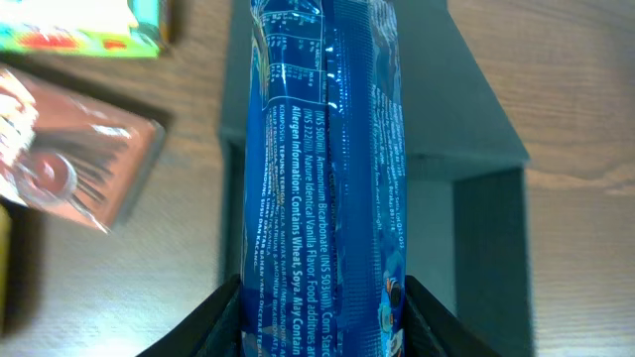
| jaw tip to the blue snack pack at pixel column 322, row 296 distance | 1 in. |
